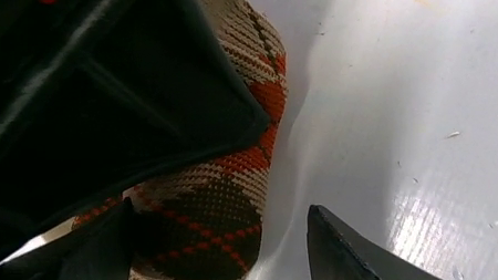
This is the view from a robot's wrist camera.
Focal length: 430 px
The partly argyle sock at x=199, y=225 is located 1.7 centimetres from the end effector's fingertips.
